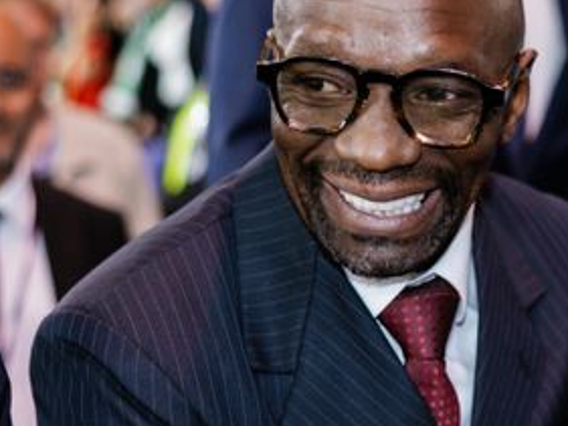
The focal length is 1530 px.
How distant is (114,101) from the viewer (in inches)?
285

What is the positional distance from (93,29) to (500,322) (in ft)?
21.4

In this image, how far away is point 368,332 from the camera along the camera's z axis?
1475 millimetres

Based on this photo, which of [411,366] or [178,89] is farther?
[178,89]

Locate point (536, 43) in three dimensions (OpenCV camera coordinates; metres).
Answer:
(0.40, -0.27, 2.42)

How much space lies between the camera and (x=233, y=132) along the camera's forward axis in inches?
86.4

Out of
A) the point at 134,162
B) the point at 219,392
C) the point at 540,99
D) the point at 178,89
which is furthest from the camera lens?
the point at 178,89

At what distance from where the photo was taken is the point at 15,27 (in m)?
3.26

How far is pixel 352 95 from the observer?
142 centimetres

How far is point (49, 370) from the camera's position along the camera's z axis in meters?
1.39

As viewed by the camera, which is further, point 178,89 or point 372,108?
point 178,89

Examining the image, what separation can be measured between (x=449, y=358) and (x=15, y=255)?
4.27 feet

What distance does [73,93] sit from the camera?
775 cm

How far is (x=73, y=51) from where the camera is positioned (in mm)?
8602

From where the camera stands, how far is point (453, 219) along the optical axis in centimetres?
148

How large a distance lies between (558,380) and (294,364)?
0.30m

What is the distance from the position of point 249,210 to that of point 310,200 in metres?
0.07

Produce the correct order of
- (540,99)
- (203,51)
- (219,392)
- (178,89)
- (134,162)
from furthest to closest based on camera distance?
(178,89)
(203,51)
(134,162)
(540,99)
(219,392)

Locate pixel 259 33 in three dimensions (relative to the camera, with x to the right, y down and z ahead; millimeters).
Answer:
(-33, -253, 2172)

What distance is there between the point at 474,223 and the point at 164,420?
0.45 metres

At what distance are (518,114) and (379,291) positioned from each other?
0.76ft

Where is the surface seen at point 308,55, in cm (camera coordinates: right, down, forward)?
(2, -14, 141)

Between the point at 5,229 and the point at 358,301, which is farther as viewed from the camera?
the point at 5,229
